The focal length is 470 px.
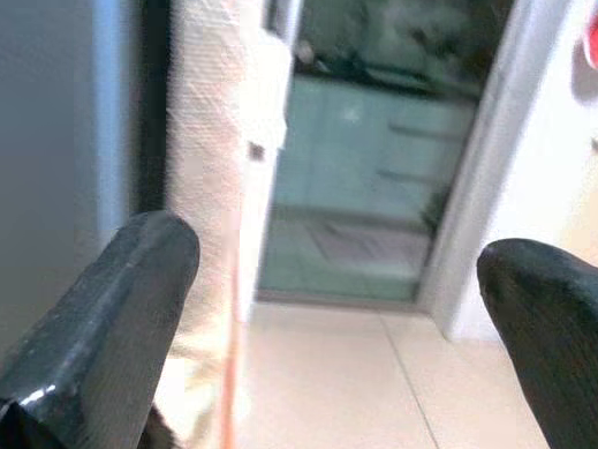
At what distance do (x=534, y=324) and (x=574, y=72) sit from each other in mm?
1277

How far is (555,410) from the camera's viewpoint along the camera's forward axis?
0.244ft

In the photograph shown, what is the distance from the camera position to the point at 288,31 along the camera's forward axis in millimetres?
1050

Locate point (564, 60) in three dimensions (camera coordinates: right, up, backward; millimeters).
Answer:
(633, 391, -1107)

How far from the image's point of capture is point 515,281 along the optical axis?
0.285ft

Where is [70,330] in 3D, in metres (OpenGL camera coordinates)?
(-0.030, -0.014, -0.062)

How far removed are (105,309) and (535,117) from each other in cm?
128.5

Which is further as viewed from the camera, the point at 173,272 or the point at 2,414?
the point at 173,272

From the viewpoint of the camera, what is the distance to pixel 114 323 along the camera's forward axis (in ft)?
0.212

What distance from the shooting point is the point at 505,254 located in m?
0.092

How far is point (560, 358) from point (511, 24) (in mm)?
1324

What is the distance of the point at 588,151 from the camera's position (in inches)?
48.14

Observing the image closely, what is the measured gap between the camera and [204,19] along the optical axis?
0.473ft

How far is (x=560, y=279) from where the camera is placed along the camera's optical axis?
0.247 feet

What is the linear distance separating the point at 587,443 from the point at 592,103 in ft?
4.388

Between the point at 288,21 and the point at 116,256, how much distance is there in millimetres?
1066

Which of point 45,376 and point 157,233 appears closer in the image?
point 45,376

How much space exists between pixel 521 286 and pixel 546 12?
1.264m

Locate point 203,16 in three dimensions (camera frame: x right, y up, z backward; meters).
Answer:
(-0.030, 0.064, -0.144)

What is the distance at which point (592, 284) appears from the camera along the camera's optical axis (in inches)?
2.81
